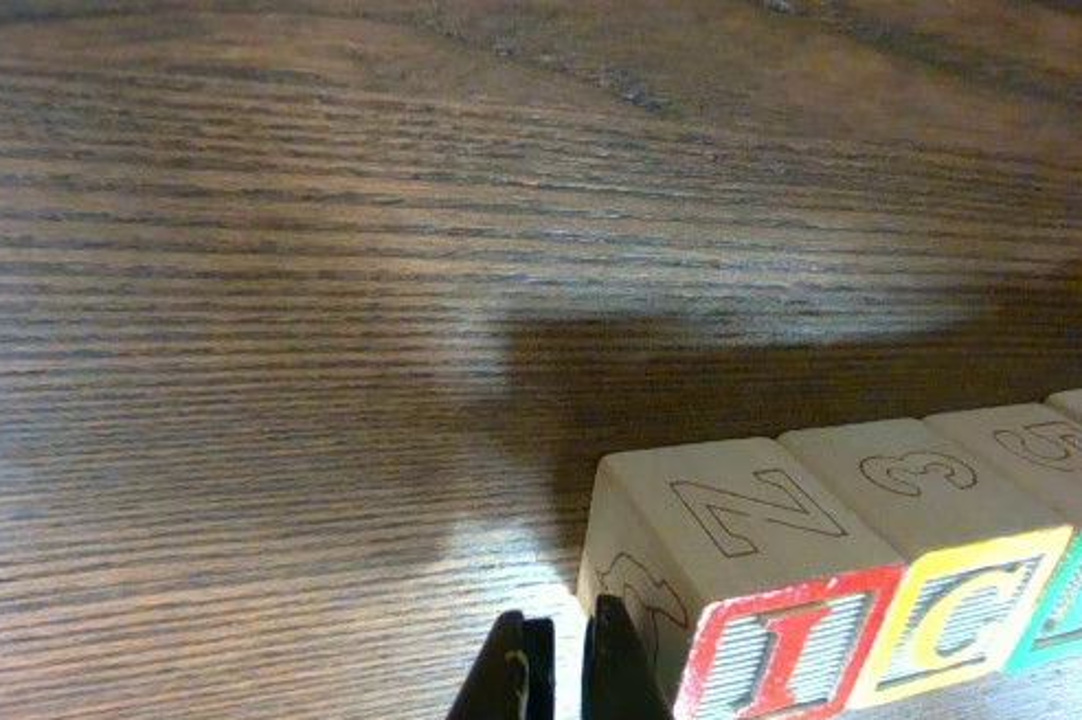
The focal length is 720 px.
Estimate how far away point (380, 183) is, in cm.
7.6
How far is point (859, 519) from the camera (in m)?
0.094
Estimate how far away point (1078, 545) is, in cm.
10.1
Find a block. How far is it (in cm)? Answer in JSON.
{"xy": [751, 571], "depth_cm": 8.4}
